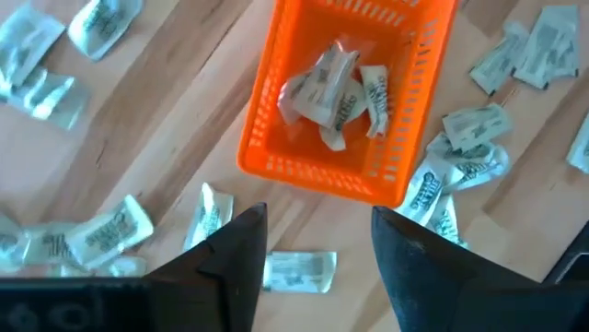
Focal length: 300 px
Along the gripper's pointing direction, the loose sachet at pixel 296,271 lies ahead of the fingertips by 11 centimetres.
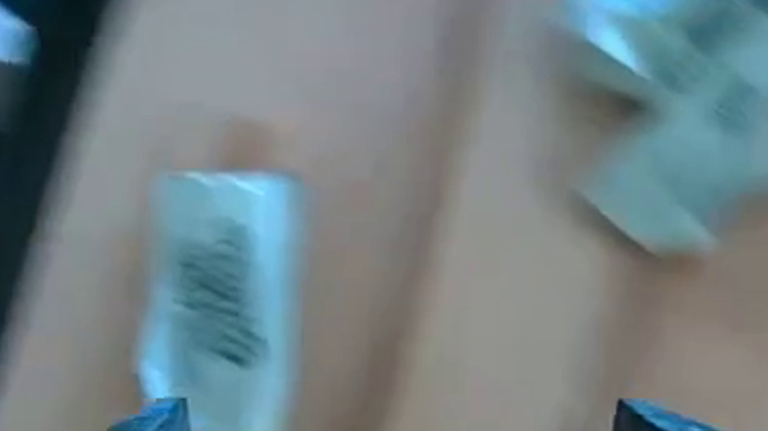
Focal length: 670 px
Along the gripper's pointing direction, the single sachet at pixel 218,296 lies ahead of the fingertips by 5 centimetres.
